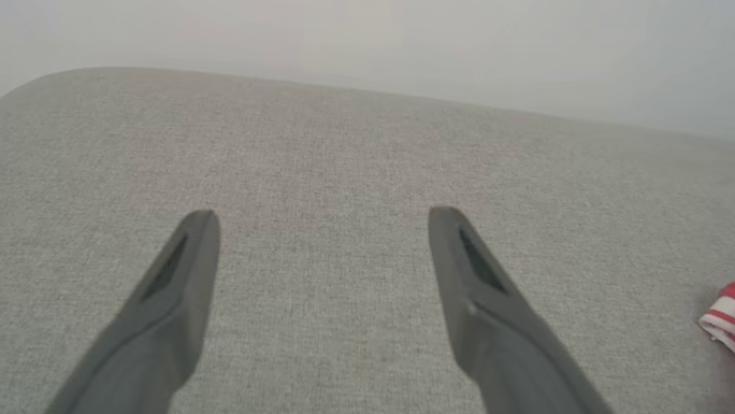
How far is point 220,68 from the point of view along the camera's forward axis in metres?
0.625

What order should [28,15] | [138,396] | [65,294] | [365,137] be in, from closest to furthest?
[138,396]
[65,294]
[365,137]
[28,15]

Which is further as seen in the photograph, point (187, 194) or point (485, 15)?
point (485, 15)

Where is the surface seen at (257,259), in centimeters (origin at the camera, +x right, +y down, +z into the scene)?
(-5.9, 2.7, 28.3)

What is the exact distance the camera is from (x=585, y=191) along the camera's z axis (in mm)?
371

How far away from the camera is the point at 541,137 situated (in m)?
0.428

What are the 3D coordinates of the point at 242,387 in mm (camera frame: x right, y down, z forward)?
(-54, 76, 232)

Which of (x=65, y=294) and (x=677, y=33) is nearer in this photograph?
(x=65, y=294)

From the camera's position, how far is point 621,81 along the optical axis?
0.675m

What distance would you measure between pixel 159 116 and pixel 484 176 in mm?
244

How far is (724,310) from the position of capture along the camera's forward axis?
0.936 feet

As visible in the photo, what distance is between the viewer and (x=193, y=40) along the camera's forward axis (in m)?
0.603

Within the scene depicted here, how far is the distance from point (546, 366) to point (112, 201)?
29.1cm

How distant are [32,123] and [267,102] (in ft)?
0.581

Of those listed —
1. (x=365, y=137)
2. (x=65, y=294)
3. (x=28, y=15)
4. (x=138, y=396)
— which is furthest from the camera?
(x=28, y=15)

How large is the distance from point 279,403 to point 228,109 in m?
0.253

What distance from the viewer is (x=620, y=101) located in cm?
69.4

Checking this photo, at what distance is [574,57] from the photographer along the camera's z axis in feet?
2.132

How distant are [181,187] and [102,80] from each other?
19.8 cm

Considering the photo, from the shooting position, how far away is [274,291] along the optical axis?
269 mm

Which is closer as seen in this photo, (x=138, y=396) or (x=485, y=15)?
(x=138, y=396)

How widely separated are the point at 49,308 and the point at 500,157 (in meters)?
0.299

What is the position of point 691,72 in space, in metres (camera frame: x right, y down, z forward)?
(0.410, -0.171, 0.675)
